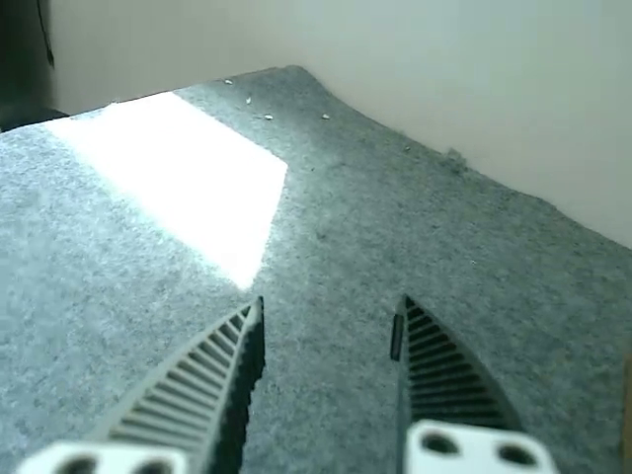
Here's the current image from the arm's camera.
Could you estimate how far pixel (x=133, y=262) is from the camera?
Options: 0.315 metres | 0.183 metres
0.315 metres
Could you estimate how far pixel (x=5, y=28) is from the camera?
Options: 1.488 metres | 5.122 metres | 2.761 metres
1.488 metres
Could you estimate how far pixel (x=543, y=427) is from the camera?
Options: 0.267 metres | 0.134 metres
0.267 metres
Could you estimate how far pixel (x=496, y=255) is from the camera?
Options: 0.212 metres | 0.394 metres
0.394 metres
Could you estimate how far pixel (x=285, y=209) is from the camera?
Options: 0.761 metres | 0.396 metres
0.396 metres
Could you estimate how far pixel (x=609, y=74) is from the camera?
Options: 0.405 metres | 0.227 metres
0.405 metres
